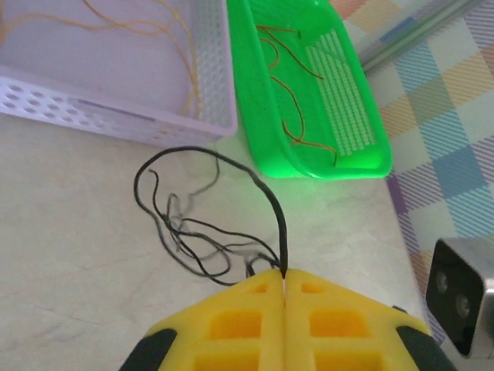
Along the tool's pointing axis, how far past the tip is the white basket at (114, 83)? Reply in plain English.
To be level with the white basket at (114, 83), the gripper must still advance 33.2 centimetres.
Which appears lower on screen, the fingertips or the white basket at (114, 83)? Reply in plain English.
In the photo, the fingertips appear lower than the white basket at (114, 83).
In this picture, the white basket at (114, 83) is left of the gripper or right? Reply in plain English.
With respect to the fingers, the white basket at (114, 83) is located on the left.
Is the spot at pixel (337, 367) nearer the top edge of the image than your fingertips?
No.
